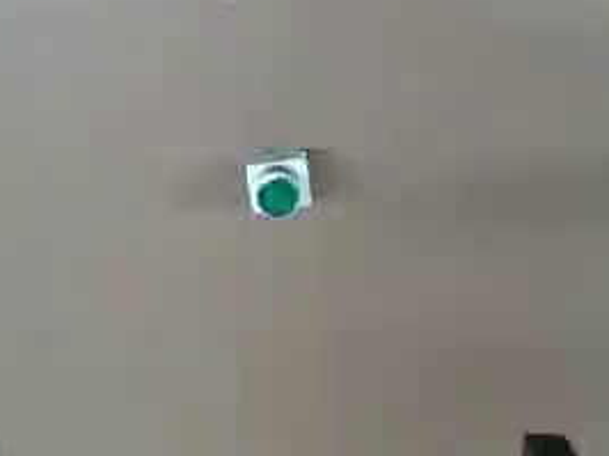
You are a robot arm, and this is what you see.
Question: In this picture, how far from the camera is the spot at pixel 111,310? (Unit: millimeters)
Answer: Somewhere near 612 millimeters.

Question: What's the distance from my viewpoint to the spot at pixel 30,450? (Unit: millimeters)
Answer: It's roughly 639 millimeters from the lens.

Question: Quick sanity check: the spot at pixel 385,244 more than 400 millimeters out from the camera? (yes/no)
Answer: Yes

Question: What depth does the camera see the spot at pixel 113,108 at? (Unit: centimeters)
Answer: The depth is 57.6 centimeters.

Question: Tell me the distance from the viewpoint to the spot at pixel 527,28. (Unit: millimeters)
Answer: Close to 563 millimeters.

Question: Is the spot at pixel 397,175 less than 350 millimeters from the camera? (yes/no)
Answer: No

